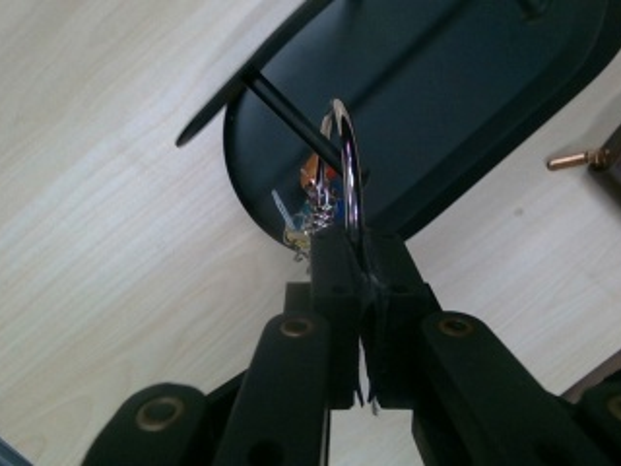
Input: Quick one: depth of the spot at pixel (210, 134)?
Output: 28.3 cm
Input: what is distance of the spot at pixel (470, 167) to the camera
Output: 29.8 cm
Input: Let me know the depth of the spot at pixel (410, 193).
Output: 30.0 cm
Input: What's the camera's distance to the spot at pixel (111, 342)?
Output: 30.6 cm
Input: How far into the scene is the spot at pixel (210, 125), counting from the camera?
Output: 28.1 cm
